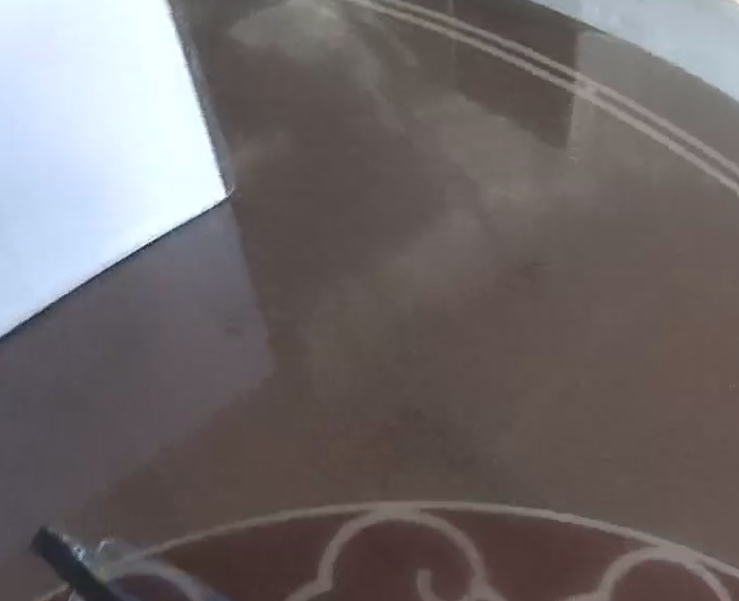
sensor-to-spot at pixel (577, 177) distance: 26 centimetres
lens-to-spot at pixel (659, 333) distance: 20 centimetres
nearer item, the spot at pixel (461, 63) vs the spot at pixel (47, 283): the spot at pixel (47, 283)
